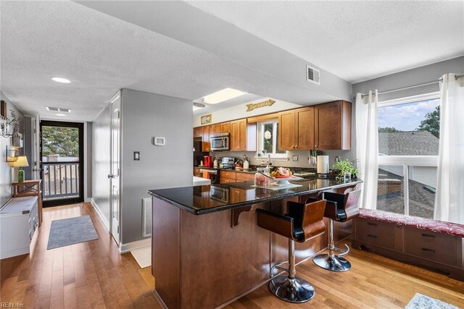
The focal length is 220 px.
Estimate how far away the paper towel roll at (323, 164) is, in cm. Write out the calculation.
Endpoints: (322, 155), (322, 174)
Actual span ≈ 31.1 cm
Apparent span = 174 - 155 = 19 px
Distance = focal length · actual span / apparent span = 220 · 31.1 / 19 = 360.1 cm
